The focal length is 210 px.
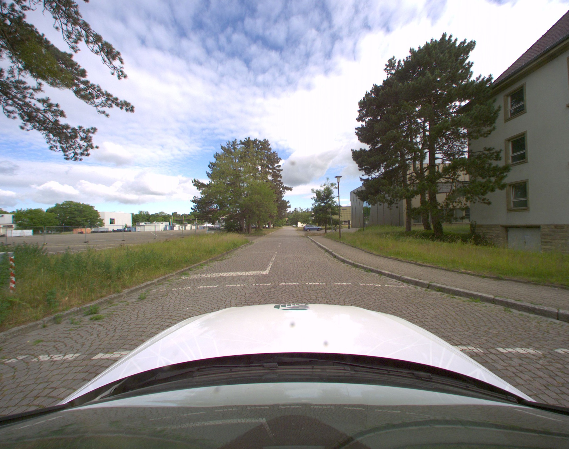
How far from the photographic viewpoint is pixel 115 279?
517 cm

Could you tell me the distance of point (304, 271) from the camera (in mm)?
6976

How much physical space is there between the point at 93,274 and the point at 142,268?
4.61 feet

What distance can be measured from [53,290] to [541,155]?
24774 mm

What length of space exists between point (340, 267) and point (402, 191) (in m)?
10.5

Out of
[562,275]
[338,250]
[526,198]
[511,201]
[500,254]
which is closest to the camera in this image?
[562,275]

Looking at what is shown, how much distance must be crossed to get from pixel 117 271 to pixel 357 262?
7.71 m

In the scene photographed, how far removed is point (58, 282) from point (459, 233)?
2613 centimetres

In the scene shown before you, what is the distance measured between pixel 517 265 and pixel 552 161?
47.6 ft

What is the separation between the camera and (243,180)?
3239cm

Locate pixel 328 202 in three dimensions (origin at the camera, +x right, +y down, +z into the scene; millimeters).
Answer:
(5372, -2653, 28238)

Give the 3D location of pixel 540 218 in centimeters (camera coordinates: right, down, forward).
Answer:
(1726, -30, 1460)

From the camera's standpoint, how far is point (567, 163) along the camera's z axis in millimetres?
13091

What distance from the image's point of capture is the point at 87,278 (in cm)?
485

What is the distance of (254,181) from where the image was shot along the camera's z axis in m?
34.1

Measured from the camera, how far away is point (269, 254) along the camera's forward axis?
444 inches

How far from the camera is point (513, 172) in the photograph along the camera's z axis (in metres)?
16.2

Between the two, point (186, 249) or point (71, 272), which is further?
point (186, 249)

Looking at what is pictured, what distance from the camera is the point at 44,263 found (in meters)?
5.85

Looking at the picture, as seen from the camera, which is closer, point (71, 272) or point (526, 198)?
point (71, 272)

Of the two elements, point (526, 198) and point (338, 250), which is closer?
point (338, 250)

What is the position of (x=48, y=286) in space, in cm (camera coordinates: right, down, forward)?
(-528, 138, 468)

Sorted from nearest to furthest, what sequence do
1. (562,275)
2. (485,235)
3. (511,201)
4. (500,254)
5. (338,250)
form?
(562,275)
(500,254)
(338,250)
(511,201)
(485,235)
